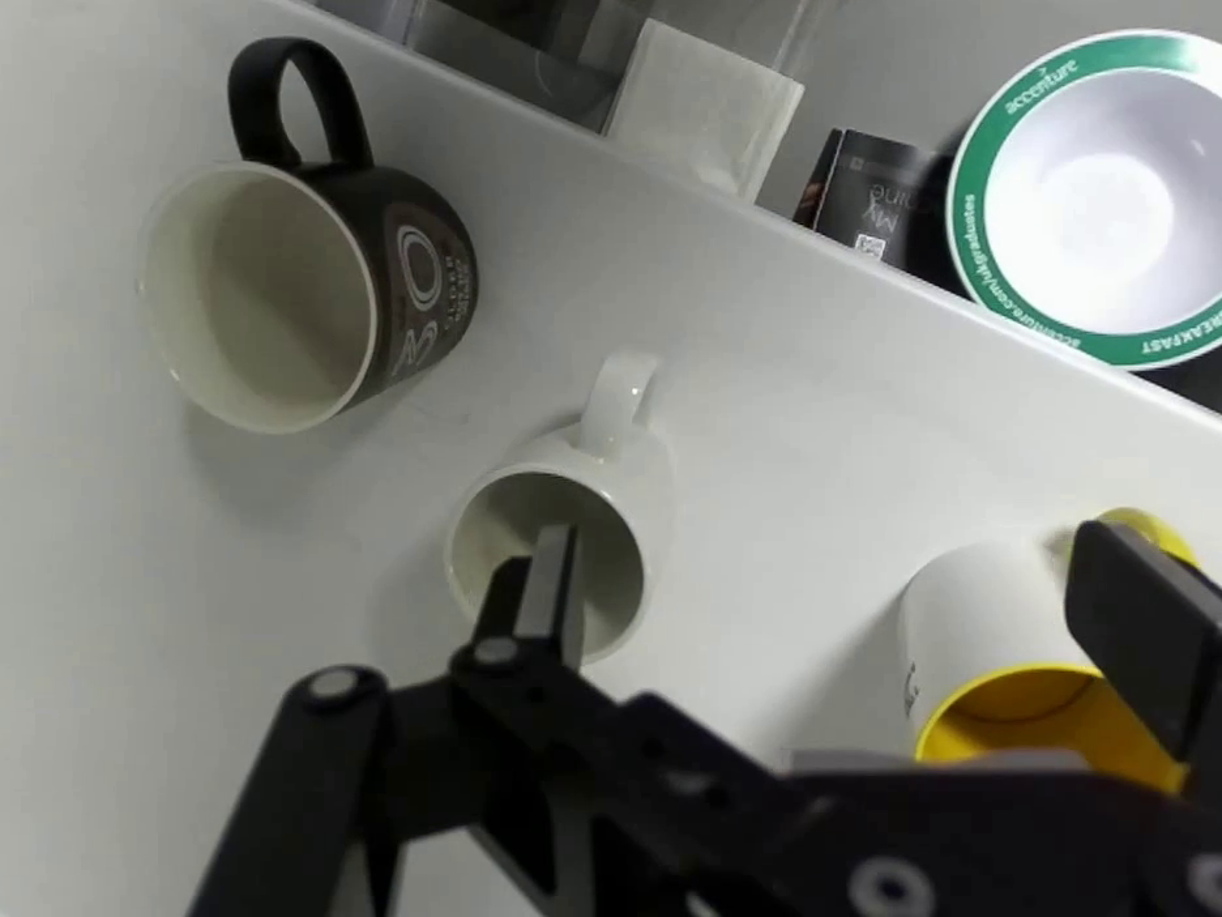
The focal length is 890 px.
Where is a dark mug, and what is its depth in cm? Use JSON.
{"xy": [307, 288], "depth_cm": 36.9}
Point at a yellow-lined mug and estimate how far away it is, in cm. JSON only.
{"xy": [998, 614], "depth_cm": 30.3}
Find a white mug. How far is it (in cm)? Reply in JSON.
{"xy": [585, 477], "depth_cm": 27.2}
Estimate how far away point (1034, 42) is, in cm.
47.1
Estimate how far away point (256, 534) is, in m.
0.427
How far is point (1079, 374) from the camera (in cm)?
33.0
